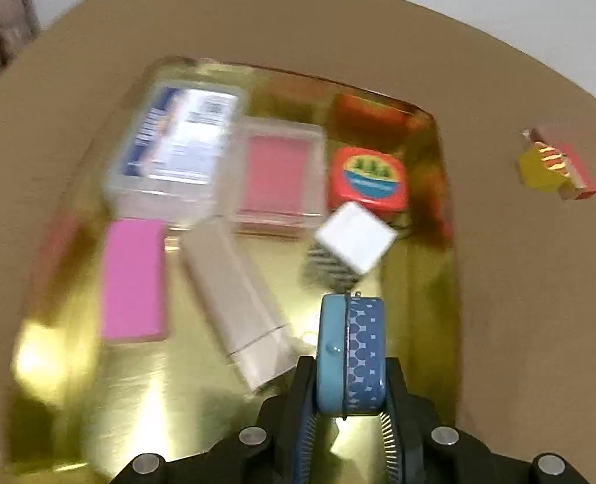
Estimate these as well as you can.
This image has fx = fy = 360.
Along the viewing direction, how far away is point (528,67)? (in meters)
Roughly 0.39 m

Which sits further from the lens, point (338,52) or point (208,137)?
Point (338,52)

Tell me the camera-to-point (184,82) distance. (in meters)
Roughly 0.21 m

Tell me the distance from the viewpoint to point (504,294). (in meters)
Roughly 0.21 m

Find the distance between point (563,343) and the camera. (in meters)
Roughly 0.20 m

